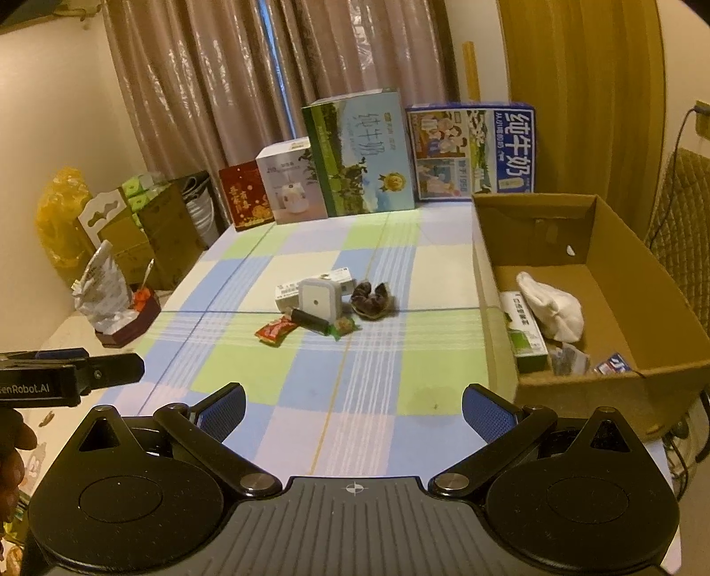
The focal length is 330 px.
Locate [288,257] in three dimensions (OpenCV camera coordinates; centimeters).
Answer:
(-13.1, -10.0, 66.5)

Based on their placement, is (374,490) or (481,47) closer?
(374,490)

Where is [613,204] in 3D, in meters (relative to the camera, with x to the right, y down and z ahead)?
(0.745, -0.291, 0.699)

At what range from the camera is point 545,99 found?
0.58 meters

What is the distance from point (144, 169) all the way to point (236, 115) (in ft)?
2.52

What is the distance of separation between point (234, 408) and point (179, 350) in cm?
47.2

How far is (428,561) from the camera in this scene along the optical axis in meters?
0.04

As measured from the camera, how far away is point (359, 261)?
23.77 inches

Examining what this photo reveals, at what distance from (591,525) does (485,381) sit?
34.3 cm

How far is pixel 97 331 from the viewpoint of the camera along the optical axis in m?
1.01

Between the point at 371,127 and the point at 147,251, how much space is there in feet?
3.43

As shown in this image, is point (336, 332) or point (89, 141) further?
point (89, 141)

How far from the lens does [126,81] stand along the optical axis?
129.4 centimetres

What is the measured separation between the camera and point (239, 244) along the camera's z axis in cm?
75.8

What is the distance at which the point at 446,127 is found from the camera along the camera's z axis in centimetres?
61.0

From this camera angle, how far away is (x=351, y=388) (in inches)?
15.39

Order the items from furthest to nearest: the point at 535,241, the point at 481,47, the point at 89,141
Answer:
the point at 89,141 → the point at 481,47 → the point at 535,241

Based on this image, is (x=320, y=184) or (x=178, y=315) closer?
(x=178, y=315)

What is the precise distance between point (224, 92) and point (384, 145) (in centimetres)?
127.6

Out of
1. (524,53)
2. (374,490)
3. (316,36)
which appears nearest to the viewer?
(374,490)

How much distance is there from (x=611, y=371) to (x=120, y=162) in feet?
7.72

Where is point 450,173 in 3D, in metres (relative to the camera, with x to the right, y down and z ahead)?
(0.218, -0.295, 0.678)

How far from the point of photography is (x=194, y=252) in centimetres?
149.9
